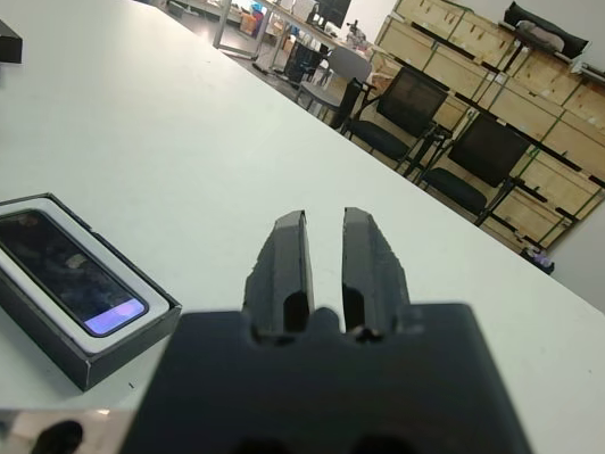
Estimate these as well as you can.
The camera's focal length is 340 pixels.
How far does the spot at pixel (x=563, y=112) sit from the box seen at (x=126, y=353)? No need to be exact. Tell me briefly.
Approximately 2.8 m.
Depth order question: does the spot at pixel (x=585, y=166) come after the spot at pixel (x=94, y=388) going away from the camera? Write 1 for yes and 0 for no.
1
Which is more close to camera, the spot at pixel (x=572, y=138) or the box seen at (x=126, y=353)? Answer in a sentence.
I'd say the box seen at (x=126, y=353).
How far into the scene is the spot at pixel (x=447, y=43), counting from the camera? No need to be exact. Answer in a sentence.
The camera is 2.6 m from the spot at pixel (x=447, y=43).
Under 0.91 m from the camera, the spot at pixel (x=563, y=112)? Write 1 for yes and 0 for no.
0
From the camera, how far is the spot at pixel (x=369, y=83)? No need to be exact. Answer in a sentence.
I'd estimate 2.4 m.
